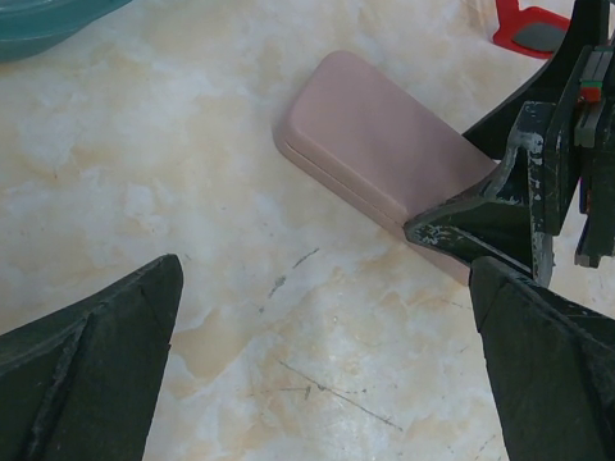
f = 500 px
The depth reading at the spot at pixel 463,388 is 28.9 cm.
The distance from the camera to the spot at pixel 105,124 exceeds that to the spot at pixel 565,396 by 16.4 cm.
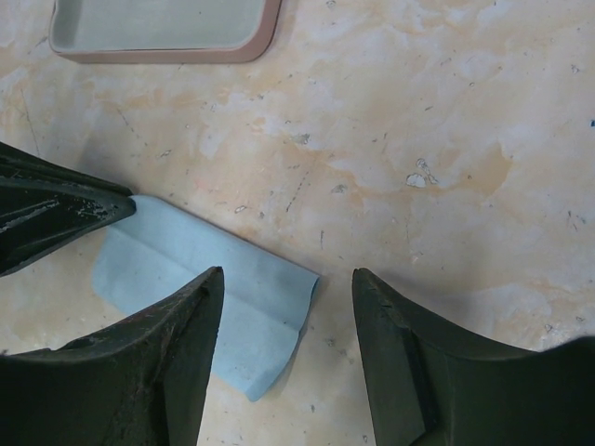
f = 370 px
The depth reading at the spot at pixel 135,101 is 22.0 cm.
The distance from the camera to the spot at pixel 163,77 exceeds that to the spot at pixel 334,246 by 4.9 cm.
